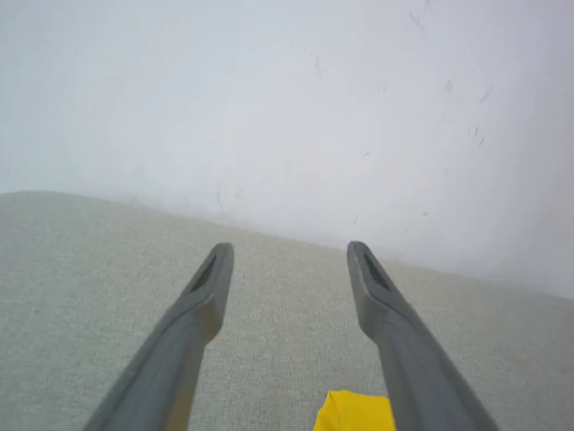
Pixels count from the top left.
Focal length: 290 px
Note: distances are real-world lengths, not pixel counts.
* **dist the point at (401, 108) to the point at (524, 116):** 20.4 centimeters
* **camera range to the point at (478, 376):** 27.5 centimeters
* **farthest of the point at (376, 322) and the point at (50, 202):** the point at (50, 202)
* **the point at (390, 209) vs the point at (401, 108) nearer:** the point at (401, 108)
* **the point at (524, 116) observed depth:** 44.7 centimeters
